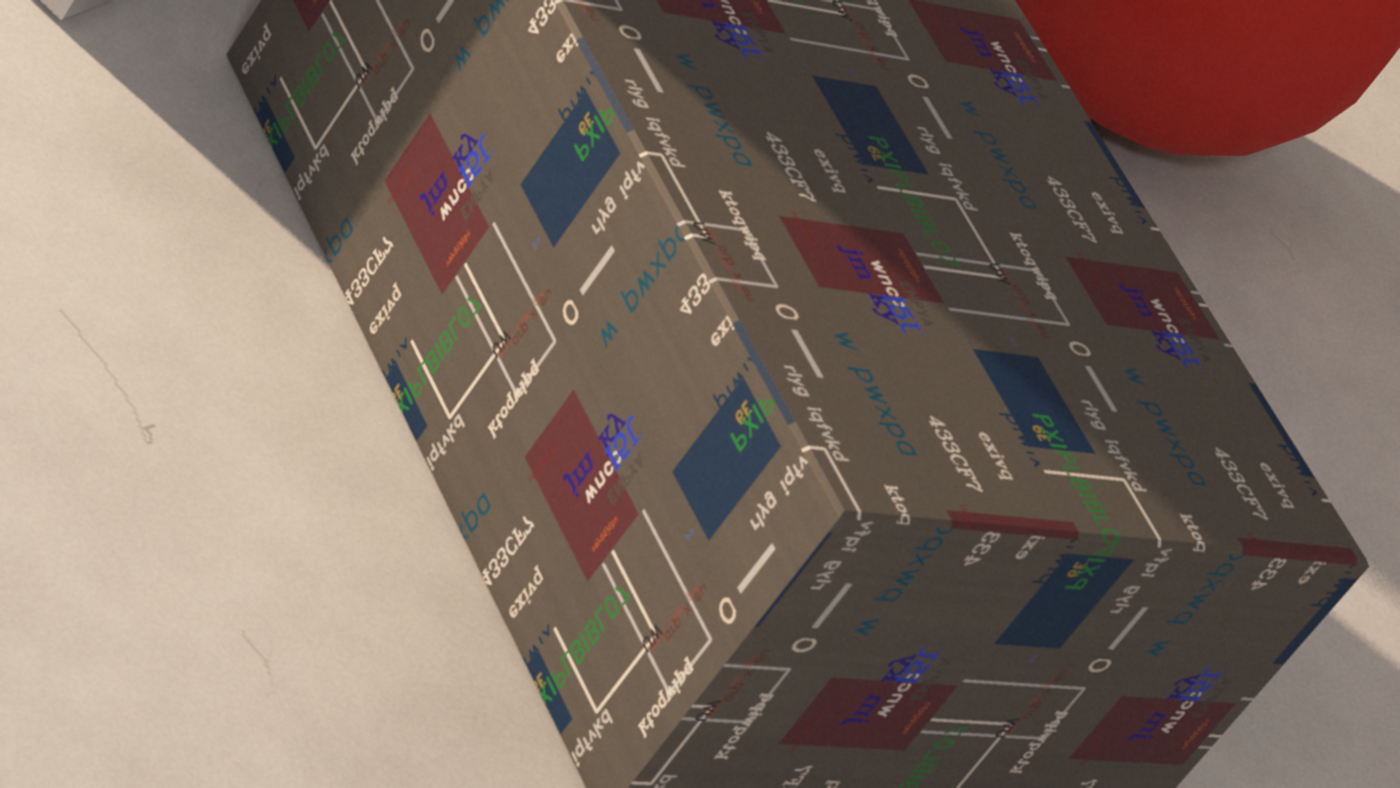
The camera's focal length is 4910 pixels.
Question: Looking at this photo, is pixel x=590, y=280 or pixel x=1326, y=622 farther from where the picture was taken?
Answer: pixel x=1326, y=622

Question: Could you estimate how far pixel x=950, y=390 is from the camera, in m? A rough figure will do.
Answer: 0.69 meters

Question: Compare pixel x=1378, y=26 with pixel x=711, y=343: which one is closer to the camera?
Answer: pixel x=711, y=343

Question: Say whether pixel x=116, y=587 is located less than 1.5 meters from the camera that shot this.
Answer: yes

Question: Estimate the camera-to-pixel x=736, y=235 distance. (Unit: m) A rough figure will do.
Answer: 0.69 meters

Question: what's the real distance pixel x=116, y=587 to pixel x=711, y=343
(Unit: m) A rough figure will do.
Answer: 0.09 meters

